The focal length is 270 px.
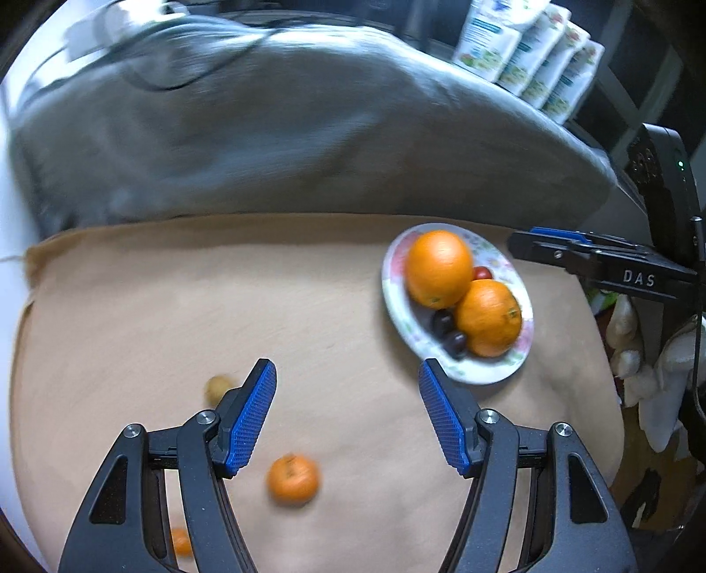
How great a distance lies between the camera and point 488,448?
60 mm

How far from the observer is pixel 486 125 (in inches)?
7.79

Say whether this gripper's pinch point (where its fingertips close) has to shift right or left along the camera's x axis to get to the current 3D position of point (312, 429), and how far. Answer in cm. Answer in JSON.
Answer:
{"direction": "left", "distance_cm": 2.7}

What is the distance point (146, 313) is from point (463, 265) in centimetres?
28.6

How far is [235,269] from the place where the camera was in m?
0.24

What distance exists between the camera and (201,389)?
0.601ft

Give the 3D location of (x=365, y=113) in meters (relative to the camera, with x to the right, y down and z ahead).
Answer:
(0.013, -0.142, 0.179)

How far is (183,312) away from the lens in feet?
0.69

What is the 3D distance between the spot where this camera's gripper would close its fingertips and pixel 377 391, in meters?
0.10

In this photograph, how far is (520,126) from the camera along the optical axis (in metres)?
0.20

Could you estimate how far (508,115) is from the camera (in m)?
0.19

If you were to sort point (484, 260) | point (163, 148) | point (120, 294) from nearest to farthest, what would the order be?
point (163, 148) < point (120, 294) < point (484, 260)

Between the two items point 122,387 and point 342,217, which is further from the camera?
point 342,217

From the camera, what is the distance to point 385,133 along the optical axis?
0.637ft

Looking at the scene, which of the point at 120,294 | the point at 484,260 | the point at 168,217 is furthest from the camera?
the point at 484,260

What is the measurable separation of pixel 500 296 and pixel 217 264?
0.26 metres

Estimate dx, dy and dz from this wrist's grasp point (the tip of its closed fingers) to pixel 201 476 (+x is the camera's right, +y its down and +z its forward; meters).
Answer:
(-0.036, 0.011, -0.082)

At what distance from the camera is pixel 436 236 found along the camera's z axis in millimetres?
228

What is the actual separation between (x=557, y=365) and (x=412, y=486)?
24.1 centimetres

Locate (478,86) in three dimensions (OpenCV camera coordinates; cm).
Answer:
(11.8, -18.7, 17.0)

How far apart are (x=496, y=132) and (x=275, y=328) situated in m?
0.28

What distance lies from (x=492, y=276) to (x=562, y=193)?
0.651 feet

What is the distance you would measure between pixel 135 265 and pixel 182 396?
0.477 ft

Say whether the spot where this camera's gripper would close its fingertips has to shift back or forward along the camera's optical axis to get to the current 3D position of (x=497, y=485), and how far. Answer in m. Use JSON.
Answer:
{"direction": "back", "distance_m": 0.085}

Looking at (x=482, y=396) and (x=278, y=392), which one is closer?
(x=278, y=392)

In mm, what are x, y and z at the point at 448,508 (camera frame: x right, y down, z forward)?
(85, 184, 167)

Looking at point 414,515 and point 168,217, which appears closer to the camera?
point 414,515
